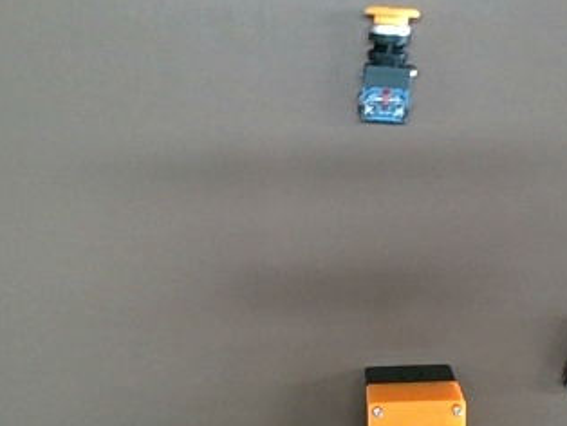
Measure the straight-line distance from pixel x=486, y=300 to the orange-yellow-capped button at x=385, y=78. 19.7 centimetres.
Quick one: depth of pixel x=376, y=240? 54.1 centimetres.
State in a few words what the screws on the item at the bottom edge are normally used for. Fastening parts together
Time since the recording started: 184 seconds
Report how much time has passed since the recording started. 184 seconds have passed since the recording started.
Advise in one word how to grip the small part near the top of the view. Gently
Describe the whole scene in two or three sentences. A plain grey-brown surface fills most of the view. Near the top lies a small part with an orange cap, a dark middle and a blue end, and at the bottom edge is part of an orange and black box with screws. A small bit of something dark just shows at the right edge.
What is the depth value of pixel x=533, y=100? 50.8 centimetres.
